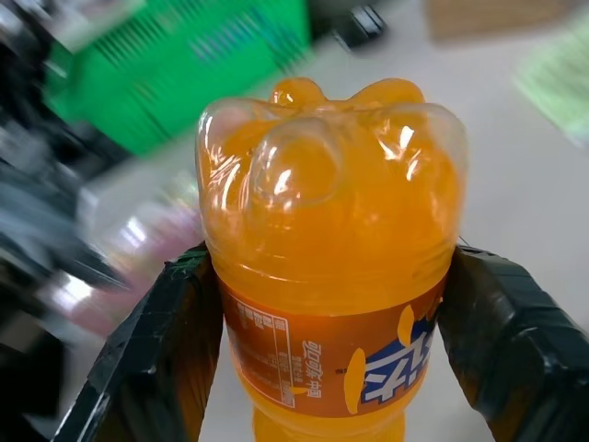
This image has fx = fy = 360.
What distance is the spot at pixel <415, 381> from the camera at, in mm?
84 mm
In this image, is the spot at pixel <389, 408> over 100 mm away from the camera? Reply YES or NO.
NO
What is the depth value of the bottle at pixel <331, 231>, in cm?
6.3 cm
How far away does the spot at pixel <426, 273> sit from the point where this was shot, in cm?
6.9 cm
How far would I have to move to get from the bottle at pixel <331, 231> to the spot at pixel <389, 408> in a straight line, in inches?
1.8 in
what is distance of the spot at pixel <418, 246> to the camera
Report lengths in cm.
6.7 cm
